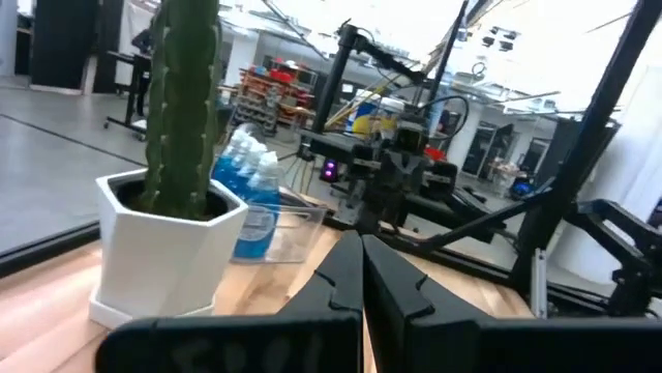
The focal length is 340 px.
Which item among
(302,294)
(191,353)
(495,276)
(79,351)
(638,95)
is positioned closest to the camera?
(191,353)

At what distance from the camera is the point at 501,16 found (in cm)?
433.8

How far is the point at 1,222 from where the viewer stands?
176.6 centimetres

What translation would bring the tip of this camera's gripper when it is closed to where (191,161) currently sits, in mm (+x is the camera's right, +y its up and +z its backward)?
(-145, 46, -206)

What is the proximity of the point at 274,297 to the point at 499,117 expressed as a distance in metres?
4.589

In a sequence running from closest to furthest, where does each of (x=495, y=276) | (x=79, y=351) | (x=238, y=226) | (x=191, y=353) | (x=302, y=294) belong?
(x=191, y=353) → (x=302, y=294) → (x=79, y=351) → (x=238, y=226) → (x=495, y=276)

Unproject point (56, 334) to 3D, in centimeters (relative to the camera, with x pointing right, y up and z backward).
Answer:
(-23.6, -12.2, -28.2)

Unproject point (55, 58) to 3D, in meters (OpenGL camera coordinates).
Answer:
(-3.209, 1.513, -3.813)

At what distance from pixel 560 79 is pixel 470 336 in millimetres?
5318

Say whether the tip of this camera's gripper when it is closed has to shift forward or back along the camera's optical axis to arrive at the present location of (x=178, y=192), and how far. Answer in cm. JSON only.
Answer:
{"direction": "forward", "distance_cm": 21.1}

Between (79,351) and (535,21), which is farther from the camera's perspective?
(535,21)

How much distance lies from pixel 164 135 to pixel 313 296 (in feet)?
0.941

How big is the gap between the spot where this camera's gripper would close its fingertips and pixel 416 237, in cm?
63.6

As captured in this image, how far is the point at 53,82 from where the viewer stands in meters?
3.869

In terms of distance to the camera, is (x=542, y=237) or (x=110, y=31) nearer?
(x=542, y=237)

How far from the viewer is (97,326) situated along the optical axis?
30.0 centimetres

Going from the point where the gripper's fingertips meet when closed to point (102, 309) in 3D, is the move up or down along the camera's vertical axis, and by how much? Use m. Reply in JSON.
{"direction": "down", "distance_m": 0.093}

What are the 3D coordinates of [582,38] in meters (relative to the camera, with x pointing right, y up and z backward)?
(3.044, 1.848, -4.049)

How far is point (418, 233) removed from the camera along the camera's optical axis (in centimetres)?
74.8

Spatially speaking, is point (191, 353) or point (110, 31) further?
point (110, 31)

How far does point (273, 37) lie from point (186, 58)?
4.353m

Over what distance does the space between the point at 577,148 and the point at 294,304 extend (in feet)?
2.558

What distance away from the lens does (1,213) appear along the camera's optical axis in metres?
1.833

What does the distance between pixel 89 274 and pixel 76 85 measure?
4.829 meters

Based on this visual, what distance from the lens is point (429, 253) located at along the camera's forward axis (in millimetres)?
682

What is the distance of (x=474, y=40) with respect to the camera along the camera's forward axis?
451.6cm

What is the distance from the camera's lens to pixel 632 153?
3469mm
